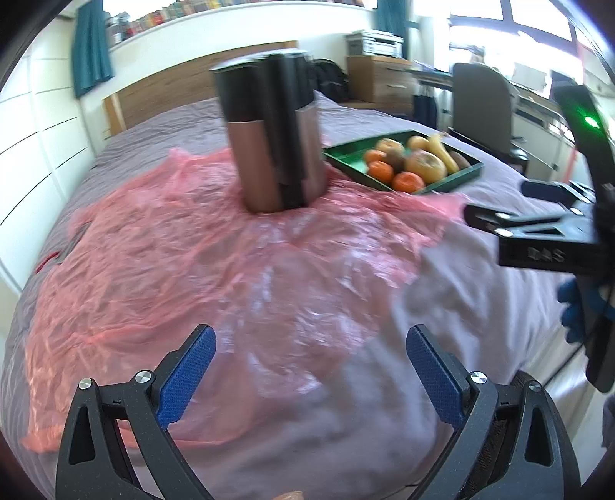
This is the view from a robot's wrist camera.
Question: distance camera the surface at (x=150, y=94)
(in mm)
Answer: About 1096 millimeters.

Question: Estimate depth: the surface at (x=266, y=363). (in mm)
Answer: About 170 millimeters.

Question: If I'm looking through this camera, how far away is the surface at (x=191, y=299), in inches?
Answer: About 8.7 inches.

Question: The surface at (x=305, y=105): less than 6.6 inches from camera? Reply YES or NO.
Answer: NO.

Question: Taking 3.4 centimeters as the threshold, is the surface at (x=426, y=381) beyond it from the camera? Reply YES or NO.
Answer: YES.

